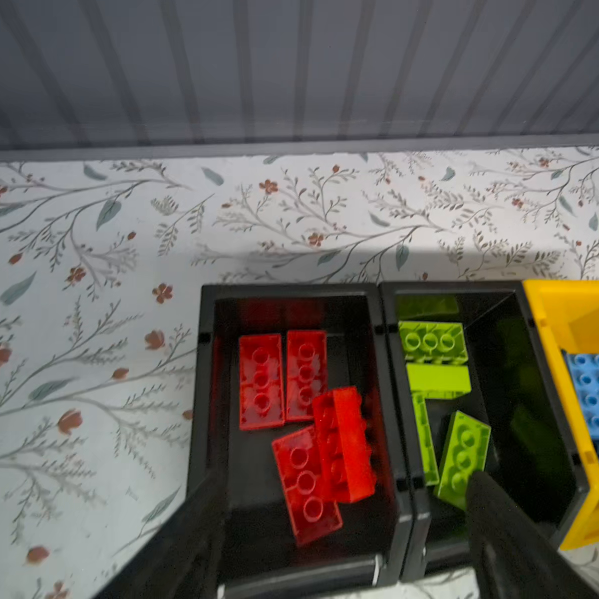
Operator: Sideways, where's the blue brick @ (x=595, y=385) compared to the fingertips in inches?
Robot: Just about 8.1 inches right.
Operator: Would you say the small green brick @ (x=439, y=381) is left or right of the gripper?
Robot: Right, as far as I can tell.
Operator: If the gripper moves 13 inches in the direction it points, is it still short of the small green brick @ (x=439, y=381), or not?
Robot: Nope
Operator: How far past the fingertips, in the pointing direction, is the blue brick @ (x=595, y=385) in inches?
Robot: Approximately 6.0 inches.
